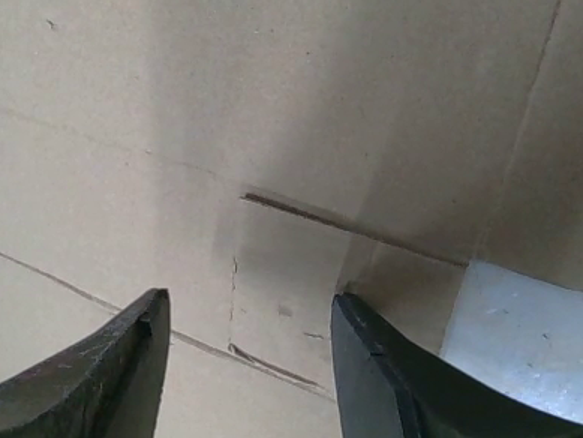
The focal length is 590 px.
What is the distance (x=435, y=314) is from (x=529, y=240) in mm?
30

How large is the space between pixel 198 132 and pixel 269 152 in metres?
0.02

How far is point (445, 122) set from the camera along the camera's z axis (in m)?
0.12

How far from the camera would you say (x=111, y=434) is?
0.09 m

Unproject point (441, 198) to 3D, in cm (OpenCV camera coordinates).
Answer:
(3.2, -0.4, 12.9)

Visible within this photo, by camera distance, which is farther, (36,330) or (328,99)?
(36,330)

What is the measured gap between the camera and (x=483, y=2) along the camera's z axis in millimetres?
108

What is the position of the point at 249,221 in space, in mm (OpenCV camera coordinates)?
(-11, 1, 155)

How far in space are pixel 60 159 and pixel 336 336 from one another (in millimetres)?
100

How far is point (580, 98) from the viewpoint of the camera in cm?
10.8

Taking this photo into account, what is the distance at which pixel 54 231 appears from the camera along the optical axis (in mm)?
194

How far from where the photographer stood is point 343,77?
0.13 meters

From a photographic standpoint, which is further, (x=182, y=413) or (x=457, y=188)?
(x=182, y=413)

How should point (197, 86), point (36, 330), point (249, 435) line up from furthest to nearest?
point (36, 330)
point (249, 435)
point (197, 86)

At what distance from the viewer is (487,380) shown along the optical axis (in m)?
0.14

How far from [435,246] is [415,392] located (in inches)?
2.15

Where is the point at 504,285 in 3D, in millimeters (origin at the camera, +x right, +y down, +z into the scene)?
(47, 15, 131)

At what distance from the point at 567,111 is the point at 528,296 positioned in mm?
42

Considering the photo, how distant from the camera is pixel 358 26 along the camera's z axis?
120mm

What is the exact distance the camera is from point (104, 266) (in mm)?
190

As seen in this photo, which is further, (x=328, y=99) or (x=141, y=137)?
(x=141, y=137)

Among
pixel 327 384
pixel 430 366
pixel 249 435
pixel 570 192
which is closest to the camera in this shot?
pixel 430 366
